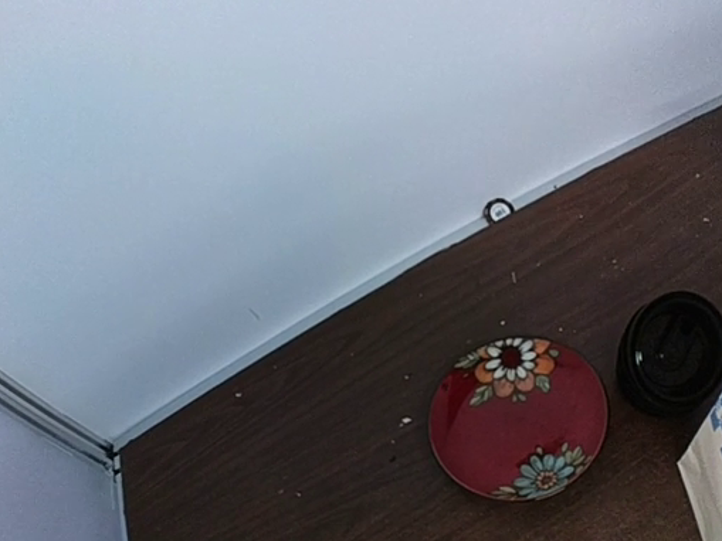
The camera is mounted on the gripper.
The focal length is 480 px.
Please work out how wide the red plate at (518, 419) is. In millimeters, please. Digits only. 154
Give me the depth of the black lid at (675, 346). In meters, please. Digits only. 0.339
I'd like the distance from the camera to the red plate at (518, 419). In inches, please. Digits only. 16.1
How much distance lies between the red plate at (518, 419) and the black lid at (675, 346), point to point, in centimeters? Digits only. 15.0
